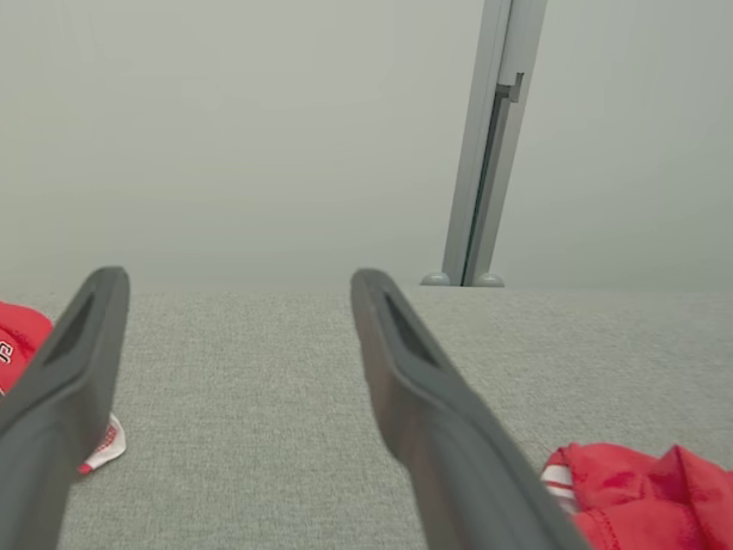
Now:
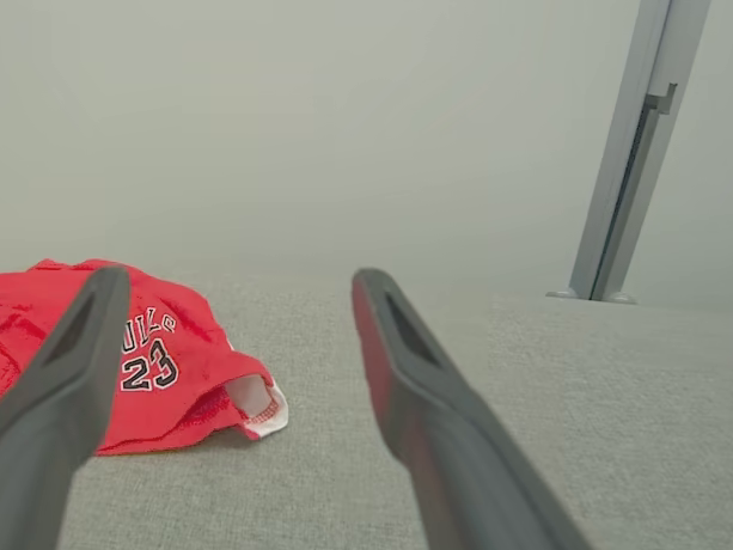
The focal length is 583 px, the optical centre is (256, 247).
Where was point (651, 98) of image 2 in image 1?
[501, 88]
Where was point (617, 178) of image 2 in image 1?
[479, 166]
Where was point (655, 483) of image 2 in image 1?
hidden
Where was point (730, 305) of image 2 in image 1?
[588, 278]
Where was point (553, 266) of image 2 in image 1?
[423, 254]
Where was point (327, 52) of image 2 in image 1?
[191, 51]
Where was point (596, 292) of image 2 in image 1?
[466, 276]
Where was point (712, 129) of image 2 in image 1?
[559, 115]
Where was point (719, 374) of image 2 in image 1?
[558, 353]
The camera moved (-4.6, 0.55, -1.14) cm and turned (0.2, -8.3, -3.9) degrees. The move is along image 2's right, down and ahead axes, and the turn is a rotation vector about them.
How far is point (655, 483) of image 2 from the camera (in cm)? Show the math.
Same point in image 1: hidden, so can't triangulate
Depth ≈ 26.9 cm
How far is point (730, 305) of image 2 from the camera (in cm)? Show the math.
Same point in image 1: (588, 278)
Lens distortion: too large to triangulate
Depth ≈ 71.8 cm
